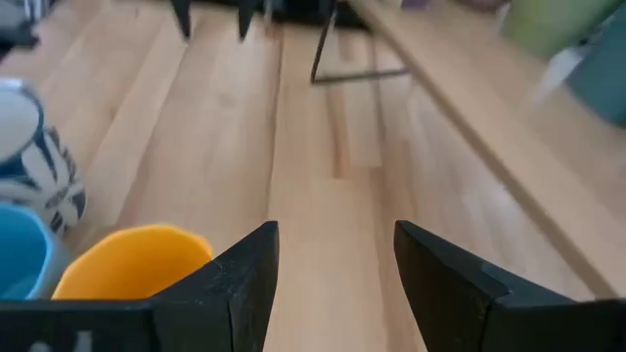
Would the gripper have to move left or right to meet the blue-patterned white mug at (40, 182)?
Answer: left
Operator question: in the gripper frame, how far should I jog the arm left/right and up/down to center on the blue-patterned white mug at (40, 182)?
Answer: 20.0 cm left; 2.4 cm down
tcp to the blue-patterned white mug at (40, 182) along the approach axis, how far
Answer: 10.7 cm
